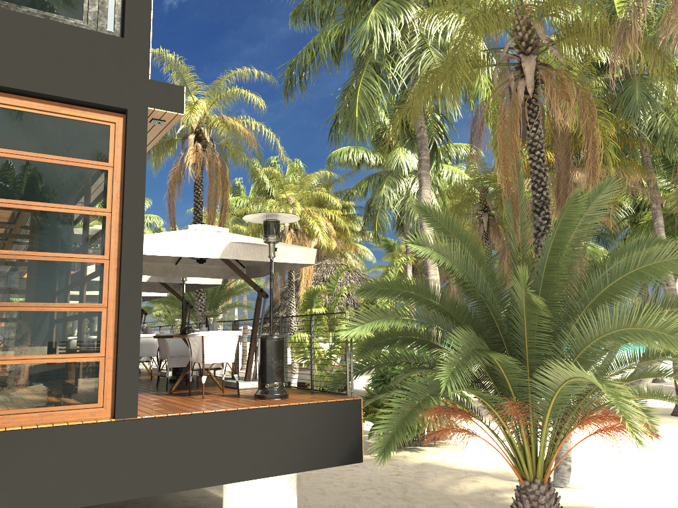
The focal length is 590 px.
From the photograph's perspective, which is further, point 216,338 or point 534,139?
point 534,139

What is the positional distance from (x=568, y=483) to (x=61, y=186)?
8541 mm

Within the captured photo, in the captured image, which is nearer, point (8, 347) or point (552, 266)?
point (8, 347)

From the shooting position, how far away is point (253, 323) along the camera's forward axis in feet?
28.2

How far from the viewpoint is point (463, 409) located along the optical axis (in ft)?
25.9

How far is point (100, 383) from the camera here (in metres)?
5.33

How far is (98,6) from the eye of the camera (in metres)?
5.80

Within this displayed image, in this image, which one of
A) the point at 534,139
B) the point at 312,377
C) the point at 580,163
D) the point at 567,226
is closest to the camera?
the point at 567,226

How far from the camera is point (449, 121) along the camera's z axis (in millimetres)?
17622

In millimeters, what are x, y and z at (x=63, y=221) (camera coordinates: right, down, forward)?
(-2520, -197, 5364)

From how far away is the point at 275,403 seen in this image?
633 cm

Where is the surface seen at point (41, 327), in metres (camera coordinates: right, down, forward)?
(-2.61, 0.74, 5.15)

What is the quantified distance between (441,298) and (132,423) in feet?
14.7

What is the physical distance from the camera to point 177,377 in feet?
30.9

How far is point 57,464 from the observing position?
499 centimetres

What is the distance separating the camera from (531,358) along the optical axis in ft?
23.5

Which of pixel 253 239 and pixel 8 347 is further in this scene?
pixel 253 239

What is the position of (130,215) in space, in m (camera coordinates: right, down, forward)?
(-1.99, -0.26, 5.60)

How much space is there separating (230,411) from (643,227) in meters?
24.2

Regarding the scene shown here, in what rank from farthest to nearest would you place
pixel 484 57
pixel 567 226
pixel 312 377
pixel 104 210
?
1. pixel 484 57
2. pixel 312 377
3. pixel 567 226
4. pixel 104 210

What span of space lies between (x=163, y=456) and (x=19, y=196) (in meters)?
2.69

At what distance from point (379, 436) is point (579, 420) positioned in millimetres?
3258

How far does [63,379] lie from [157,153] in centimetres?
1909
